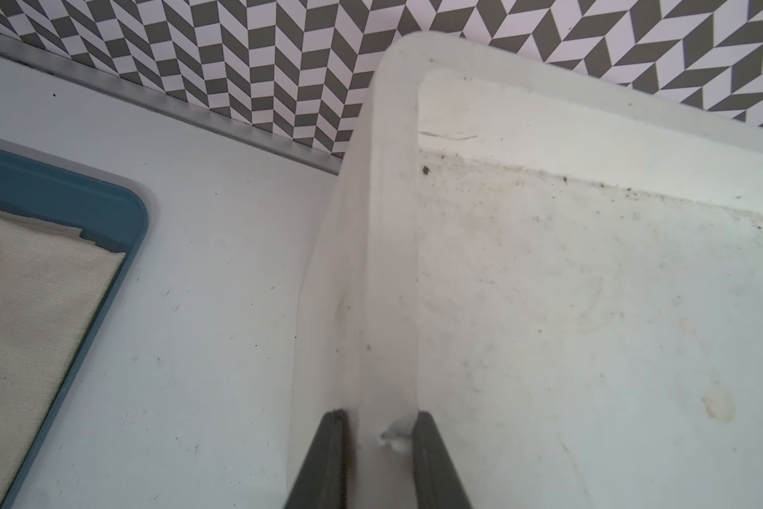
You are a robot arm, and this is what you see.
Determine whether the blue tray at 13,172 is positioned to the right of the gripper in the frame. no
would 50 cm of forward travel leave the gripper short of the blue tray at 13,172 no
